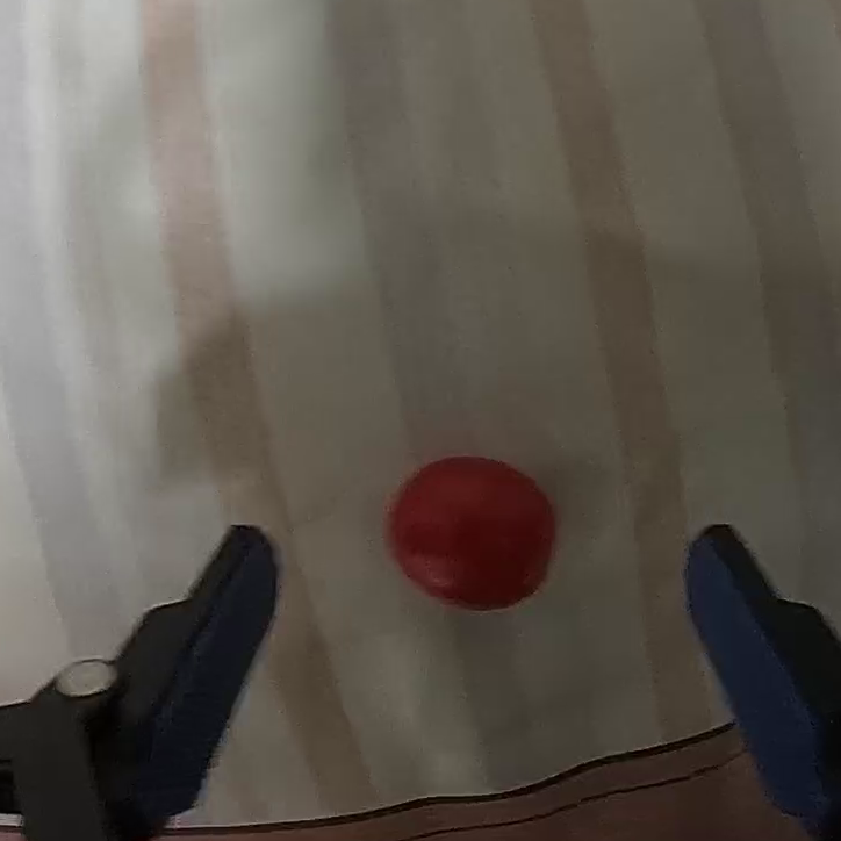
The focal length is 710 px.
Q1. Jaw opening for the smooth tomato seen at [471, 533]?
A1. 3.5 centimeters.

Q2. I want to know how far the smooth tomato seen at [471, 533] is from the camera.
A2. 13.7 centimeters.

